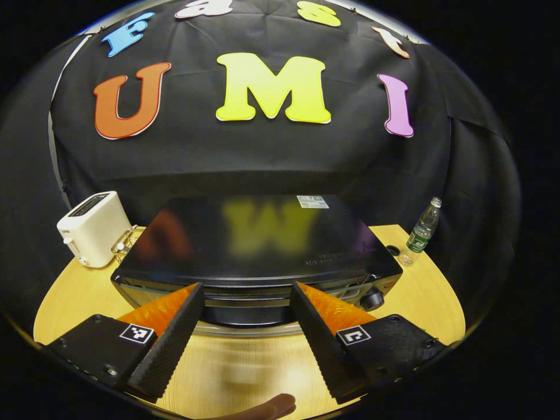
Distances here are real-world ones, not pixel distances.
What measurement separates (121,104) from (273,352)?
763 millimetres

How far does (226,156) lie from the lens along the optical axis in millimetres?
454

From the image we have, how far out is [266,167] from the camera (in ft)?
1.601

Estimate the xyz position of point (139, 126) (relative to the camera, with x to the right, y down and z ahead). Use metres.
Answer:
(-0.377, -0.272, 0.357)

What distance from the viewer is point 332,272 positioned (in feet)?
0.499

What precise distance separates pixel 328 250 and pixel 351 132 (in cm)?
45.8

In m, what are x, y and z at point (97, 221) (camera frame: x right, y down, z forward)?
(-0.403, 0.026, 0.263)

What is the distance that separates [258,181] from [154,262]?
1.290 feet

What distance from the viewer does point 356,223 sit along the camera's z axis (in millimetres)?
231

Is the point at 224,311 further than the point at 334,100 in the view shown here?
No

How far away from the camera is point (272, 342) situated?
0.223m

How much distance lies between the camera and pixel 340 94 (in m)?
0.427

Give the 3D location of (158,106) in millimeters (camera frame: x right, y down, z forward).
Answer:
(-311, -327, 348)

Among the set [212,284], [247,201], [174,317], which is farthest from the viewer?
[247,201]

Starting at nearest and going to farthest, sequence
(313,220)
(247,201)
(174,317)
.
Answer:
(174,317), (313,220), (247,201)

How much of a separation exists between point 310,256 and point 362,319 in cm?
9.3

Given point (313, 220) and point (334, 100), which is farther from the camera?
point (334, 100)

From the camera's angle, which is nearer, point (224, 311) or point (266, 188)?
point (224, 311)

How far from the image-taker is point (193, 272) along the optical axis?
0.449 ft

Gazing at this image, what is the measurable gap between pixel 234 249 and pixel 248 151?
364 mm

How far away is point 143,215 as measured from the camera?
48.1 cm

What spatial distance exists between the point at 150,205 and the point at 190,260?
17.91 inches

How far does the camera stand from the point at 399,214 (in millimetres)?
668
